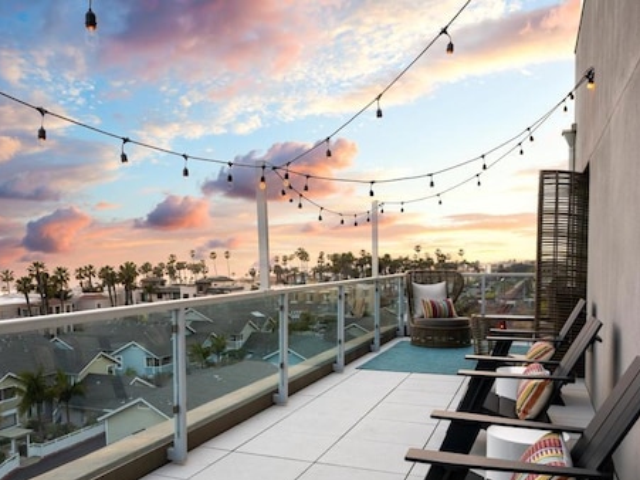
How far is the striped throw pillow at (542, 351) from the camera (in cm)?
441.0
